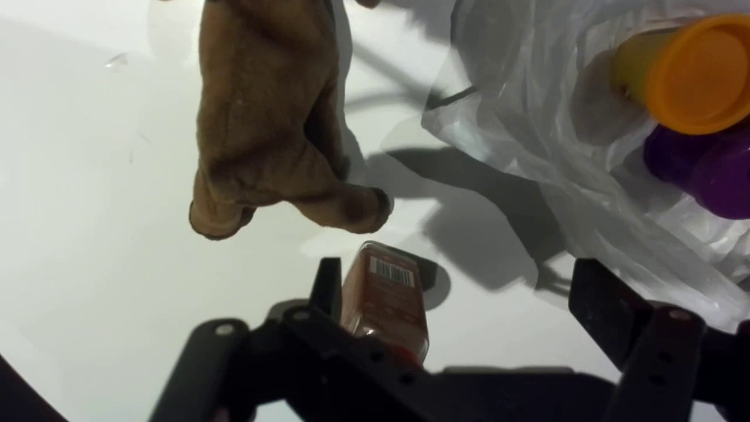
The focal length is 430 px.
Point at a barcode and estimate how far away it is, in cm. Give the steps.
Location: (394, 273)
Edges: (370, 264), (413, 281)
Apparent span = sqrt((413 - 370)**2 + (281 - 264)**2) = 46 px
Physical span ~ 2.9 cm
Depth = focal length * physical span / apparent span = 430 * 2.9 / 46 = 27.1 cm
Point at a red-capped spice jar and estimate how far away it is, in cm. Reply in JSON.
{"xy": [384, 303], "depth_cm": 23.3}
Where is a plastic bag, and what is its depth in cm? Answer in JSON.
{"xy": [542, 123], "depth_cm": 17.9}
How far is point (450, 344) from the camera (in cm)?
33.6
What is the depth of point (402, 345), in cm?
21.3
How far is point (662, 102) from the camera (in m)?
0.19
